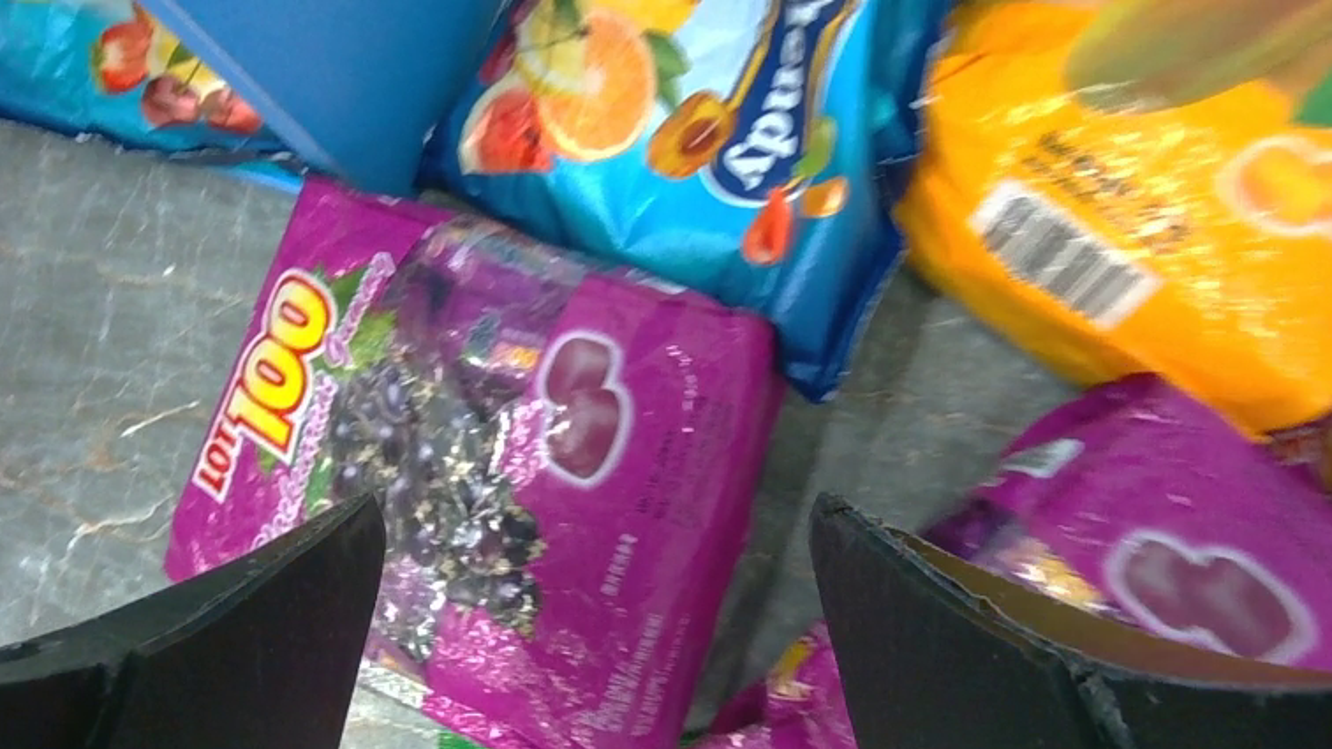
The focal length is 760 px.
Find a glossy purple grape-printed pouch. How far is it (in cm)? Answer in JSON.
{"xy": [1142, 515], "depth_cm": 17.2}
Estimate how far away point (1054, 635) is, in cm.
8.0
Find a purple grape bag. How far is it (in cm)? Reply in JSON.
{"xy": [541, 395], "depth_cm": 19.3}
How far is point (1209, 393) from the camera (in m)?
0.189
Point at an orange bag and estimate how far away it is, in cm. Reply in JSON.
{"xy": [1126, 207], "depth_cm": 18.6}
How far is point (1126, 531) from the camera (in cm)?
17.2
